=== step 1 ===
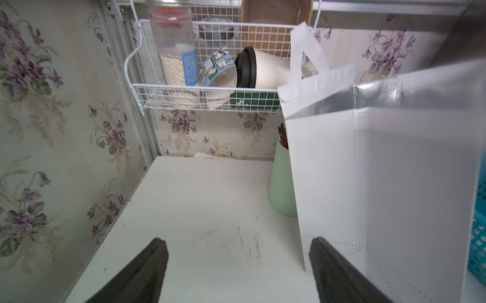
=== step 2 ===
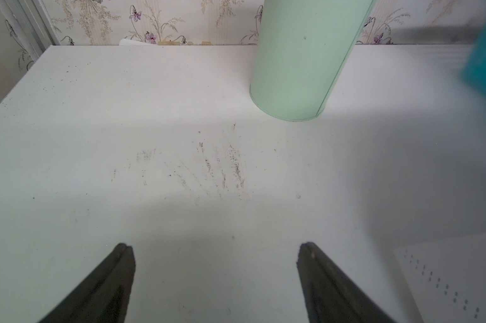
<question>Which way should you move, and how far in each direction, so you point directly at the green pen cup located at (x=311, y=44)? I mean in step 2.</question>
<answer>right: 4 inches / up: 3 inches</answer>
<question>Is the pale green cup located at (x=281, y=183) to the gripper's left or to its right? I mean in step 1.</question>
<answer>right</answer>
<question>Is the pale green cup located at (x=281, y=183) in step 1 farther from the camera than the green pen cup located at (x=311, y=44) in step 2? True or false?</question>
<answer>true</answer>
